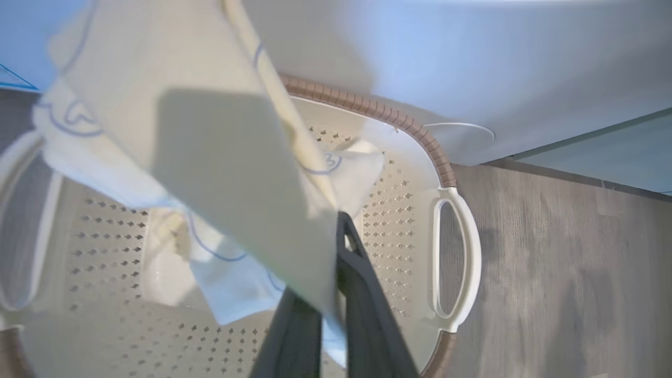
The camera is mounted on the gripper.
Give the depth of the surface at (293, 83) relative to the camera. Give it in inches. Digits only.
8
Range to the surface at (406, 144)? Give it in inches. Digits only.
8
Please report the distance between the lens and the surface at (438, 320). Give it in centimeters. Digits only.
18
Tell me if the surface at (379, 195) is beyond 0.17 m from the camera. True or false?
true
